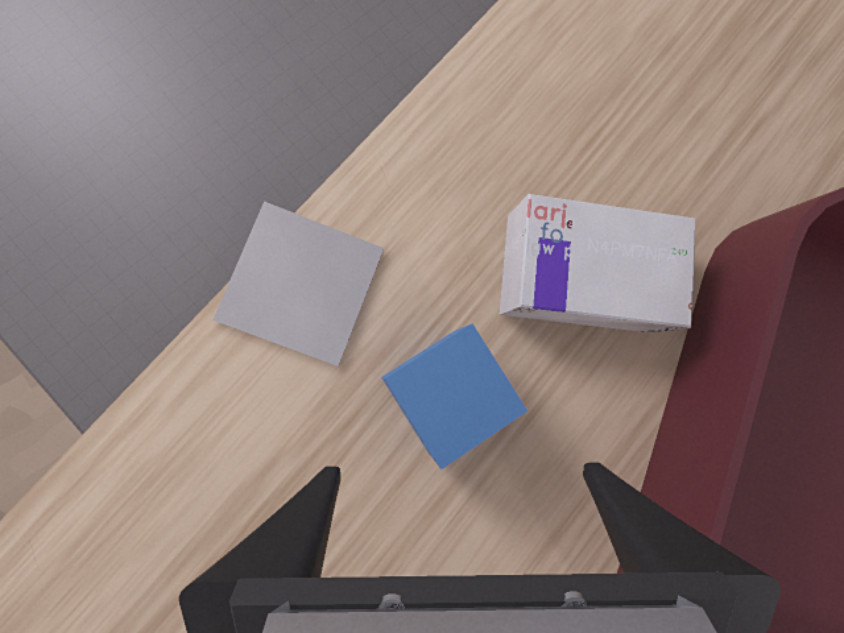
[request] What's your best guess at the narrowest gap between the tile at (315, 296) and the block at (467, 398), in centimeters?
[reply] 1.8 centimetres
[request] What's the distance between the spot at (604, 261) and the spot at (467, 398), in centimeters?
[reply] 7.4 centimetres
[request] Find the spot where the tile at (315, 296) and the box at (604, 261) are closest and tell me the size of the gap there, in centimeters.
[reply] 5.1 centimetres
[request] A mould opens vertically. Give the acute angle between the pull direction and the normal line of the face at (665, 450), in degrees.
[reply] 90 deg
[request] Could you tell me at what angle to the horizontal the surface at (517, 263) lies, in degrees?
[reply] 89 deg
